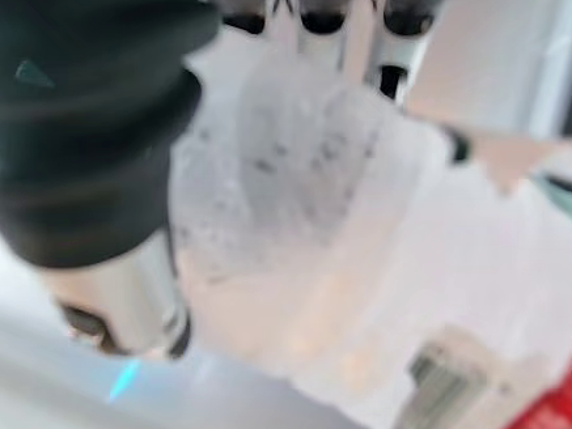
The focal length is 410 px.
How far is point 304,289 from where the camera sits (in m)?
0.09

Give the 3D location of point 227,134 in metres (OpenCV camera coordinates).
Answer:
(-0.013, -0.018, 0.090)

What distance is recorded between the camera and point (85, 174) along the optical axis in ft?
0.18

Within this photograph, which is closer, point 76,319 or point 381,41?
point 76,319

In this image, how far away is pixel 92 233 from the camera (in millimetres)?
63

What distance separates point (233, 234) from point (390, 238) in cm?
3.5

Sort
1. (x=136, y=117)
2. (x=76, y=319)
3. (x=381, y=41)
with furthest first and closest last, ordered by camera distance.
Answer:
(x=381, y=41)
(x=76, y=319)
(x=136, y=117)

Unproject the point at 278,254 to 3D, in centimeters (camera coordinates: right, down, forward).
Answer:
(-0.2, 0.9, 9.1)

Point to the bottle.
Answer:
[407, 253]

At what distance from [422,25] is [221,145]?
0.239ft

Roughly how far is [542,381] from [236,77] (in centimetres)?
9.6

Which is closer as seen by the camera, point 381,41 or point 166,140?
point 166,140

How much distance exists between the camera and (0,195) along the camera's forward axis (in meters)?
0.05

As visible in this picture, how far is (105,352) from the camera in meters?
0.09

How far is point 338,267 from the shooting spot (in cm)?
9.2

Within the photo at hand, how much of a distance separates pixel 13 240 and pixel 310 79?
68 mm

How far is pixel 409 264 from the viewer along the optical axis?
94mm

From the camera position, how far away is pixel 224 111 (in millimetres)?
90
